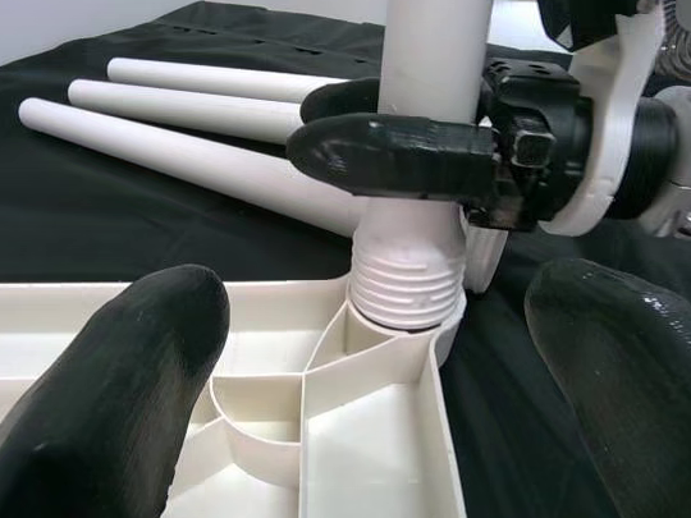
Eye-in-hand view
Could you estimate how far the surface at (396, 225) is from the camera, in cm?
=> 19.5 cm
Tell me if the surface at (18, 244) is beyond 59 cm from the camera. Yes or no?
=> No
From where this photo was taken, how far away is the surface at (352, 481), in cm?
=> 19.5 cm
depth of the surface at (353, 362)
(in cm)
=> 20.9 cm
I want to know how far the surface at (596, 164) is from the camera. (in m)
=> 0.171 m
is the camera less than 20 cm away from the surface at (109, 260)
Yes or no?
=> No
